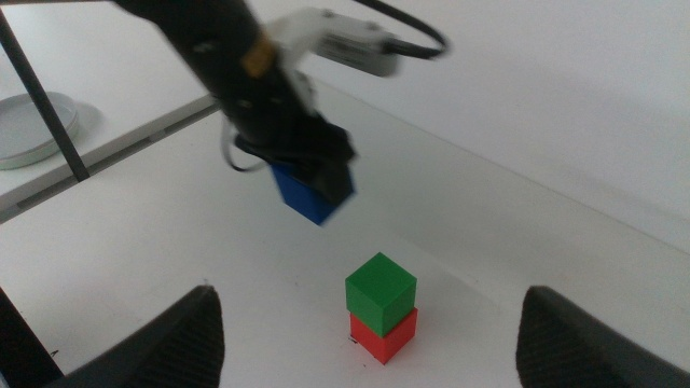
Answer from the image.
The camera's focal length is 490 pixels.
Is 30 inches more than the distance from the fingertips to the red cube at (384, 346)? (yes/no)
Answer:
yes
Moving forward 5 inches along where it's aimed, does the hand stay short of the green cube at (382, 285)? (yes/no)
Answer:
yes
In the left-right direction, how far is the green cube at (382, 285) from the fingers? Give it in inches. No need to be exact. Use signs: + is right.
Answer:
1
